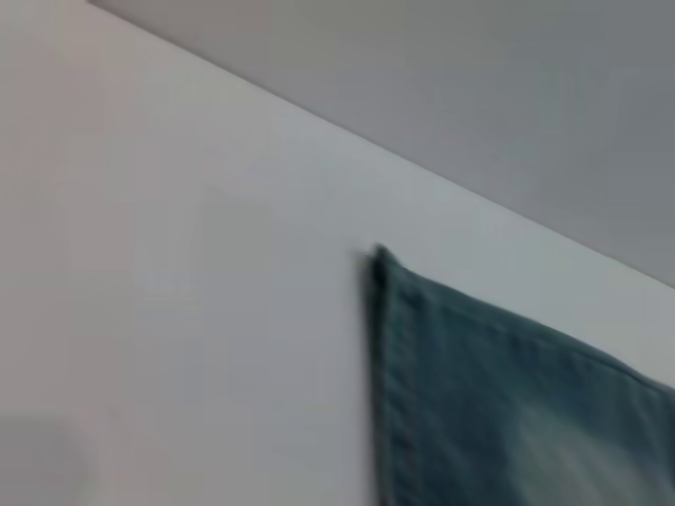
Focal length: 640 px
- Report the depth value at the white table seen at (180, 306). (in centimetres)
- 23.8 cm.
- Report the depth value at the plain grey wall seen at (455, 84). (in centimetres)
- 39.3 cm.
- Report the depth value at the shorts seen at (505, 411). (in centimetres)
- 31.8 cm.
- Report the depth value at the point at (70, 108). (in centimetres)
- 26.7 cm.
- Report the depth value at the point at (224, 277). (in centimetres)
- 26.1 cm.
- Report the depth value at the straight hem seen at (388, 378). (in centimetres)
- 27.8 cm.
